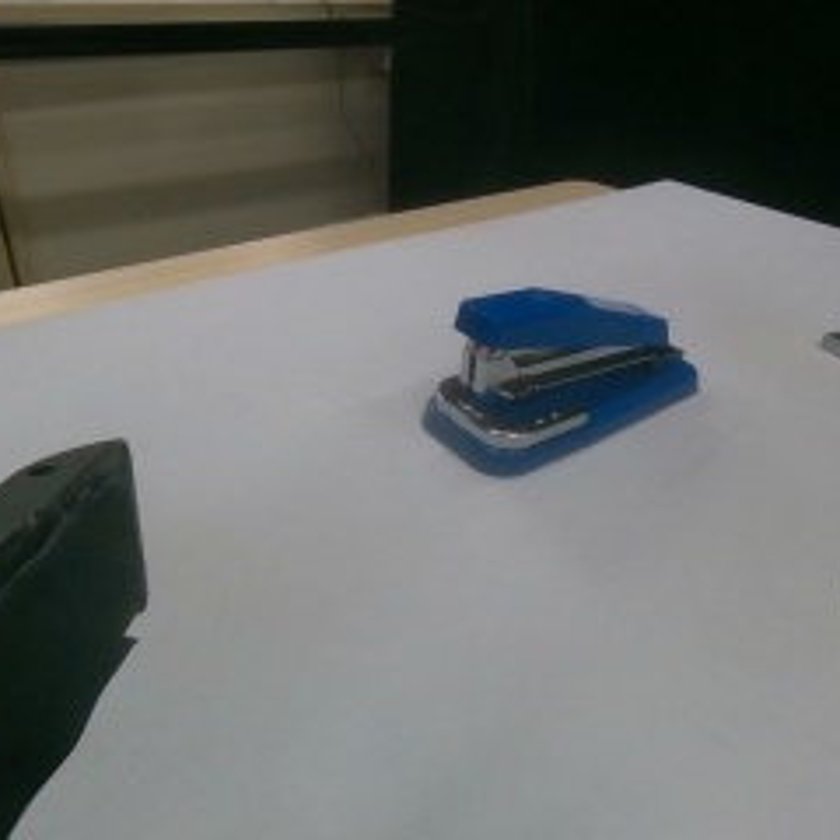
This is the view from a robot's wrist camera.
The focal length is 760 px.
Does the stapler @ (572, 365) fit in 10 centimetres of space side to side?
=> Yes.
Sanity check: how long is the stapler @ (572, 365) really? Roughly is fine. Spell it out.
=> Eleven centimetres.
